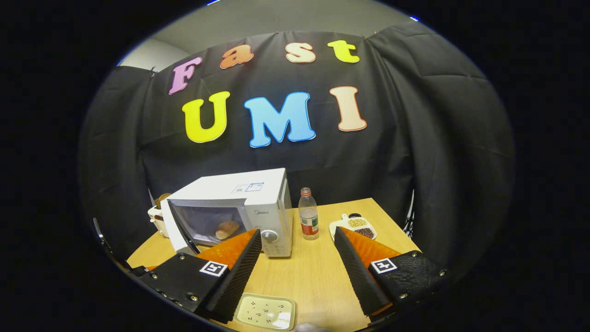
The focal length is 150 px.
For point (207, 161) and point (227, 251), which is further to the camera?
point (207, 161)

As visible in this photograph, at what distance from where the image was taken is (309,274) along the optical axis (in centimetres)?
30.8

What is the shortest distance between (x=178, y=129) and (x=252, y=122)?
49.7 centimetres

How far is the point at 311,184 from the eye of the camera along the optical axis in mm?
767

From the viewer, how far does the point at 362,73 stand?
0.629 metres

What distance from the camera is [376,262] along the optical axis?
0.211 feet

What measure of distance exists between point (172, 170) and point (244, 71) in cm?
82.0

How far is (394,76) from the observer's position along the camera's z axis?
0.539 meters

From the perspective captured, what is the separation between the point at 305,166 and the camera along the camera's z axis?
2.461 feet

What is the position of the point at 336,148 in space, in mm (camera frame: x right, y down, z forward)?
(204, -118, 728)

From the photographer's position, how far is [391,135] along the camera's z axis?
671 mm

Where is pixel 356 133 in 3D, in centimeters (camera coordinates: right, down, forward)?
(31.5, -21.1, 70.7)

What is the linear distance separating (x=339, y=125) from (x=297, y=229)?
1.943 ft

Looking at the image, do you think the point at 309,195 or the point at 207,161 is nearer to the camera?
the point at 309,195

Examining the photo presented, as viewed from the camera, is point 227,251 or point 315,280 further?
point 315,280

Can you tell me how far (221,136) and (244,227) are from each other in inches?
22.26

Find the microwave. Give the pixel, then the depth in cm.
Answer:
(239, 215), 35.5 cm

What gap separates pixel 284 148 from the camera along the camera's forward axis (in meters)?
0.732
